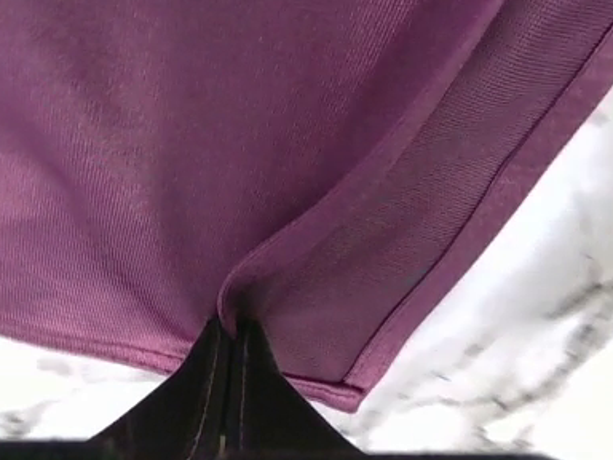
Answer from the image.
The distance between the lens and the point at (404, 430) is 7.0 in.
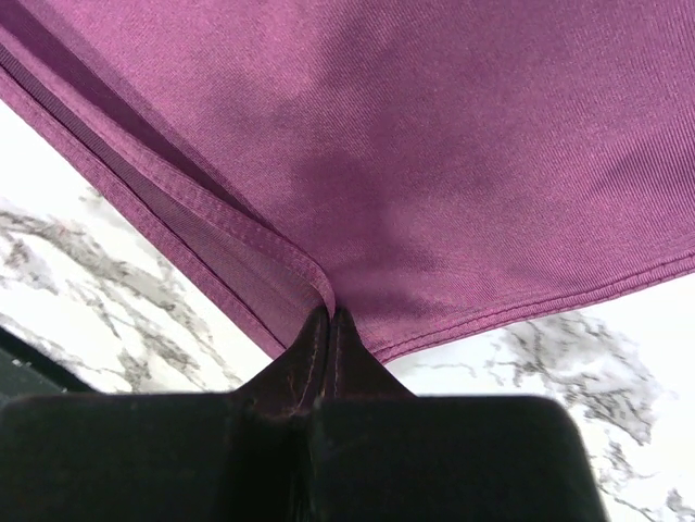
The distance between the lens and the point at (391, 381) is 3.4 in.
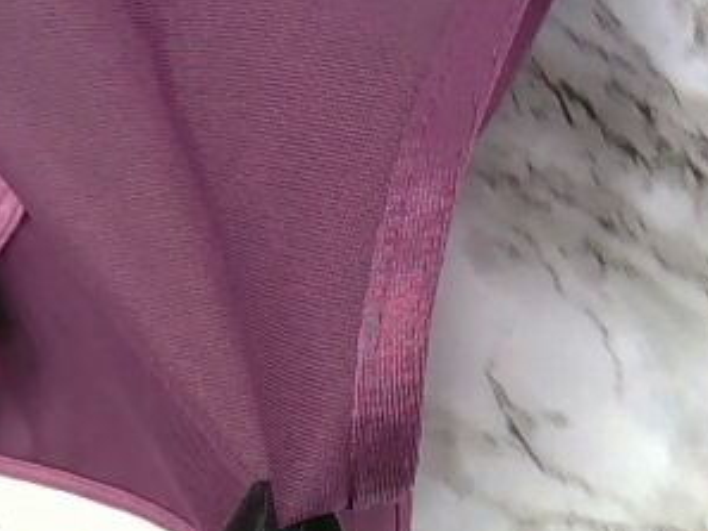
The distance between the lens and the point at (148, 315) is 6.3 in.
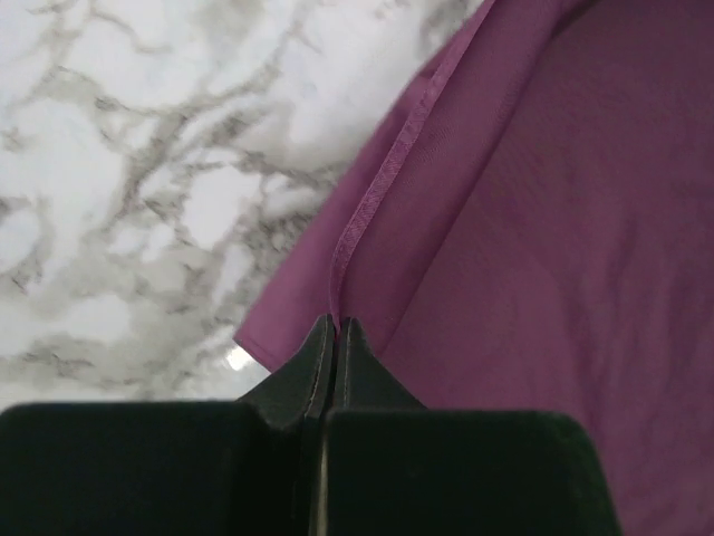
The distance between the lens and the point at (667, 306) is 11.0 in.
